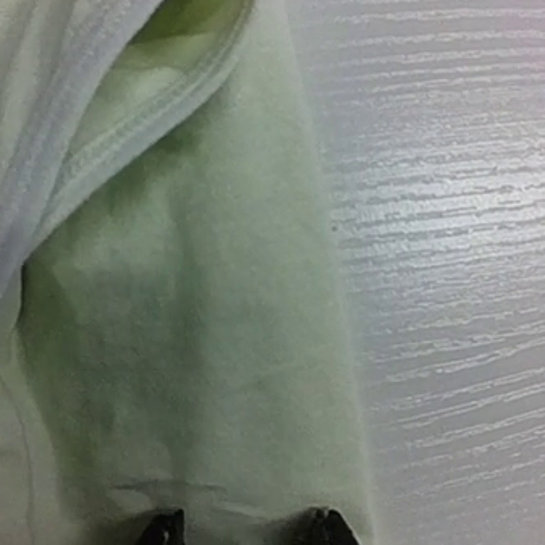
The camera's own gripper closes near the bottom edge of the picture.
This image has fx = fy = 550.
To center on the garment @ (109,322), the arm must translate left.
To face the garment @ (109,322) head-on, the arm should shift in its camera frame up.
The distance between the lens and the garment @ (109,322) is 11 cm.
